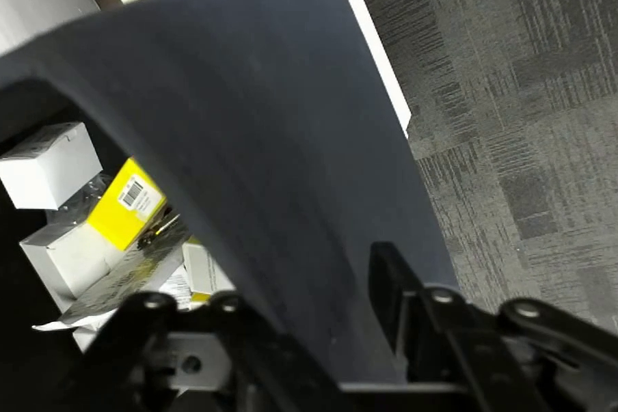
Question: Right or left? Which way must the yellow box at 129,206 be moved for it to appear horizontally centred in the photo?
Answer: right

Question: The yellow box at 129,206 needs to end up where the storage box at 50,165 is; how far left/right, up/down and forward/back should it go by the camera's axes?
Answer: left 74 millimetres, up 38 millimetres and forward 6 millimetres

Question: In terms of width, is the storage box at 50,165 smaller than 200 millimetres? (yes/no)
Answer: yes

